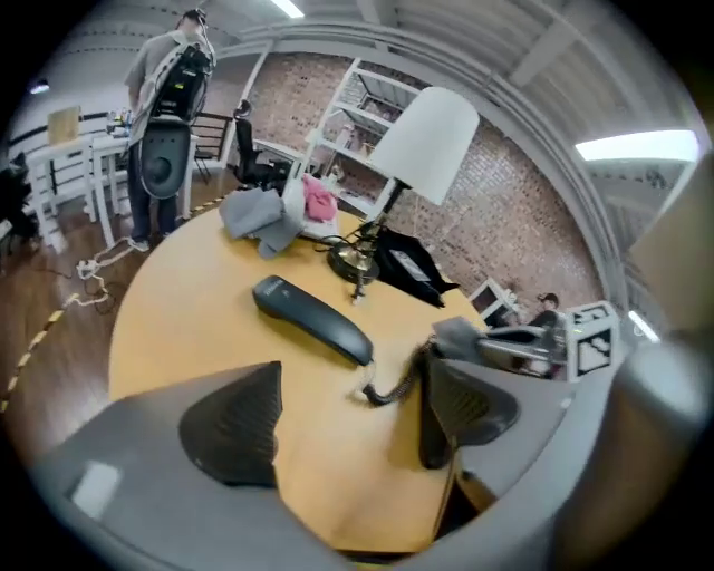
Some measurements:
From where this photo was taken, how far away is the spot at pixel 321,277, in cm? The camera is 31.9 centimeters from the spot at pixel 321,277.
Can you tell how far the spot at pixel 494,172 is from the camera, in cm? The spot at pixel 494,172 sits about 149.6 centimeters away.
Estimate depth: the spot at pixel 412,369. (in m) 0.242 meters.
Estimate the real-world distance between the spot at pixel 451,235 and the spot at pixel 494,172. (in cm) It comes to 102.4 centimeters.
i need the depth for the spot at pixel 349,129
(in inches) About 55.0 inches from the camera.
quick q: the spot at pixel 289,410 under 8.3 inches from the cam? Yes.
